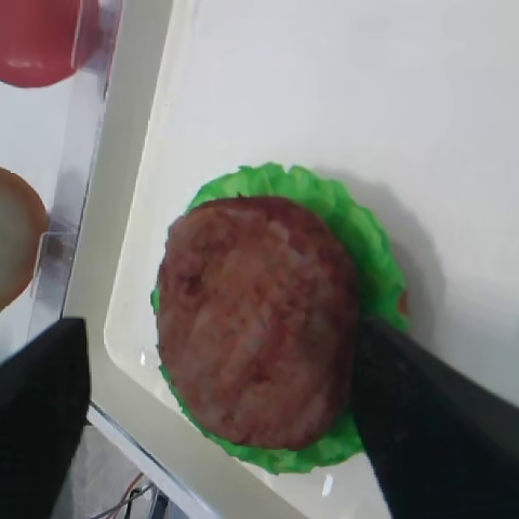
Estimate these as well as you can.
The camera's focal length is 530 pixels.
lateral move to align with the patty at (255, 318) (inches; use signs: + is right):
+0.4
remaining fingertip advance to the patty at (255, 318) (inches):
1.6
